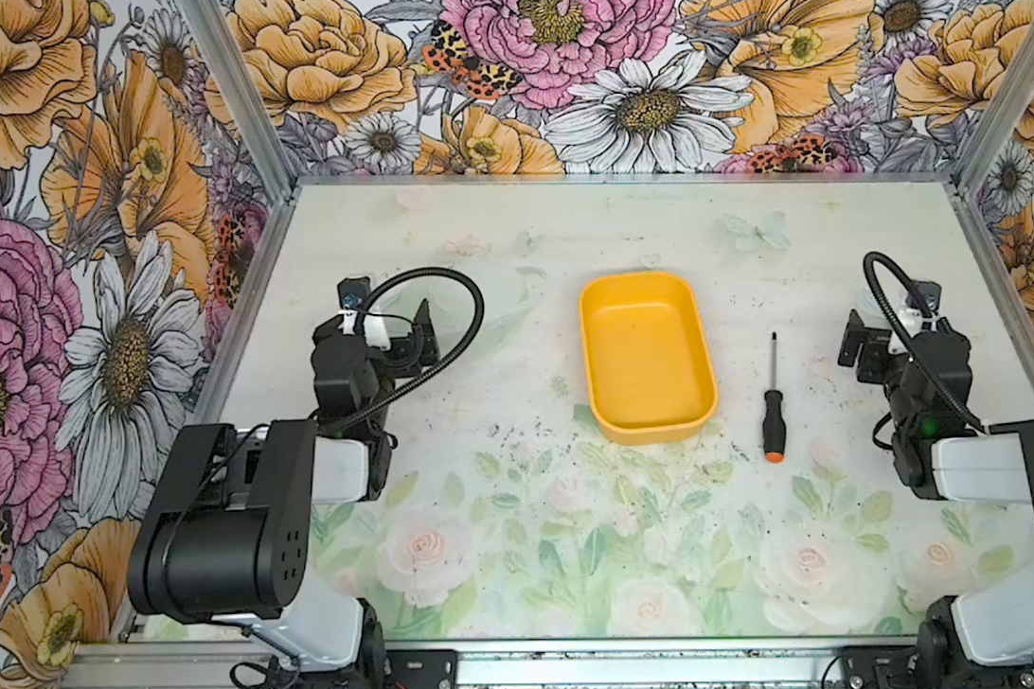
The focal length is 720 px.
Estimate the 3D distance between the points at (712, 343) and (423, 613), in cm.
50.1
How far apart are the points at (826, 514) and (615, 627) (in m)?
0.287
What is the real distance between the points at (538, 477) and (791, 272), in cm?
50.3
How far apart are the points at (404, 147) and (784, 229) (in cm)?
65.4
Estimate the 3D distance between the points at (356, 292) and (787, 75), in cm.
72.2
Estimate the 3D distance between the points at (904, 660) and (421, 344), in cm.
63.8
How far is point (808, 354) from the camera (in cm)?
102.9
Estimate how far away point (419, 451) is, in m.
0.926
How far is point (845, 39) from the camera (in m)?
1.075
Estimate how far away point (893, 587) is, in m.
0.823
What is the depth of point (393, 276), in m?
0.787
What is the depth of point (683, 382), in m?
0.983
